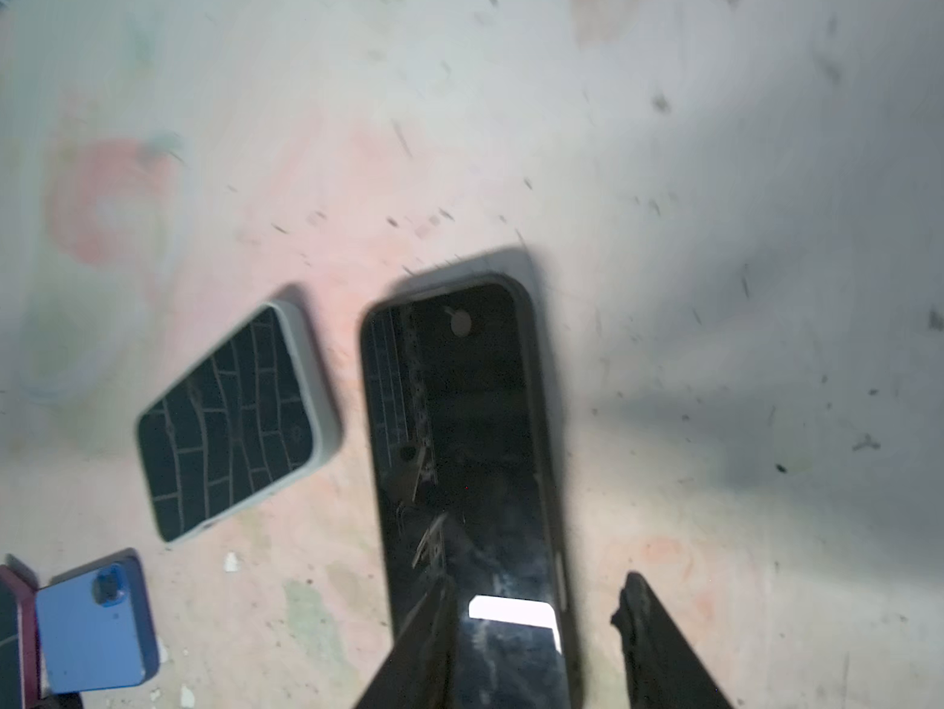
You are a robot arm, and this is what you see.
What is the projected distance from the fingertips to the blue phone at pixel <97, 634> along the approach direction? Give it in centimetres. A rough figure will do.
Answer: Approx. 11 centimetres.
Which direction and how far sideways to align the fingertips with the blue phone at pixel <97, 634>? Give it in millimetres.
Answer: Close to 286 millimetres to the left.
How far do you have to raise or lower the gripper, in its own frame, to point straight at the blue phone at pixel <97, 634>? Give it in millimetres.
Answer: It's 183 millimetres down.
